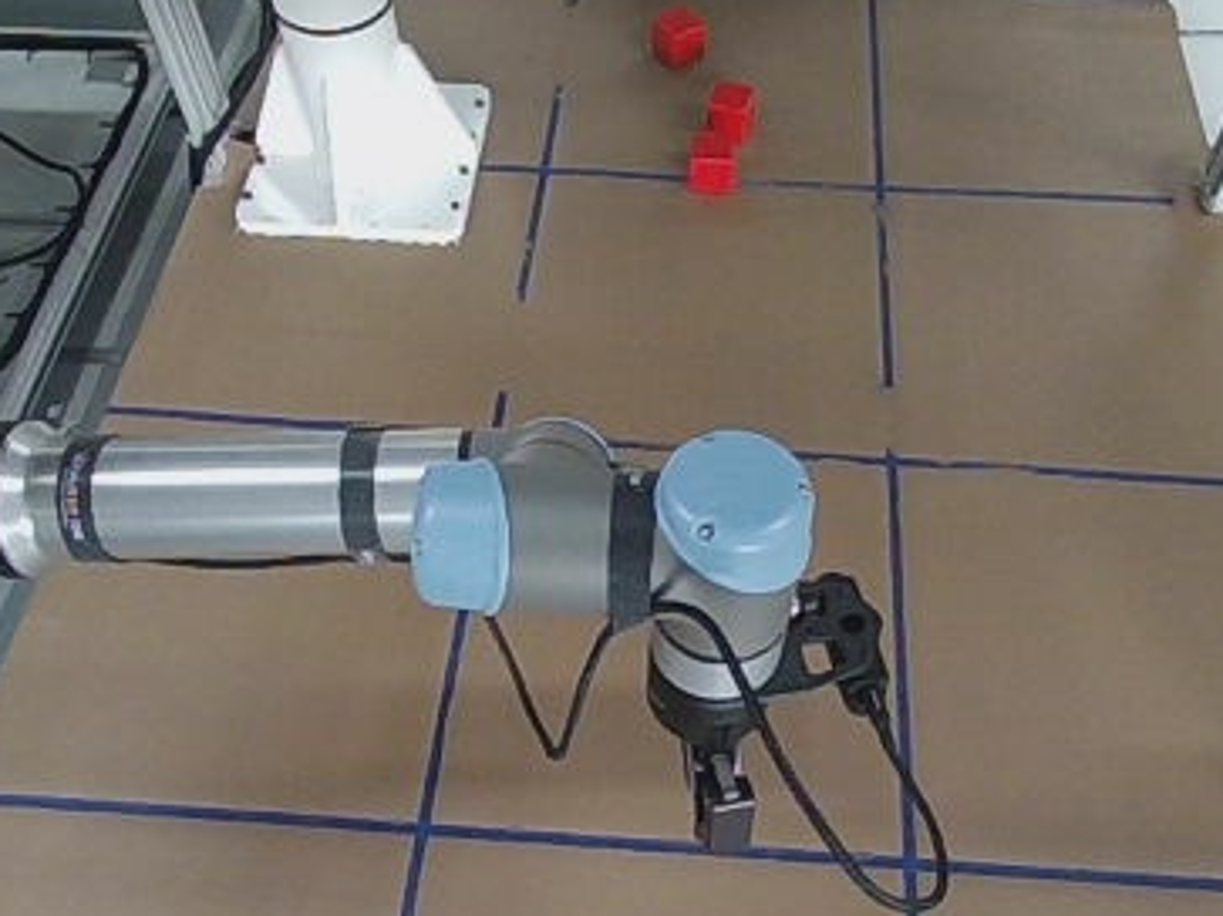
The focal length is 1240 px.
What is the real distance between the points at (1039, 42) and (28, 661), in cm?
139.4
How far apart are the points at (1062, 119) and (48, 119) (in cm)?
212.4
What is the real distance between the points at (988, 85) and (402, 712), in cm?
107.3
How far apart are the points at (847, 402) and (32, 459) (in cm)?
79.1
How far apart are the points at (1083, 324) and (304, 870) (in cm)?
95.1
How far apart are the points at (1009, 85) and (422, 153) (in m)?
0.743
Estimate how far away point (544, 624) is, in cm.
113.1
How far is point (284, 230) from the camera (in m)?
1.413
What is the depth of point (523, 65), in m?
1.597
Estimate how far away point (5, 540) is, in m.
0.715
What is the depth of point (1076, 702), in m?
1.088
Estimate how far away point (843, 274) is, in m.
1.388
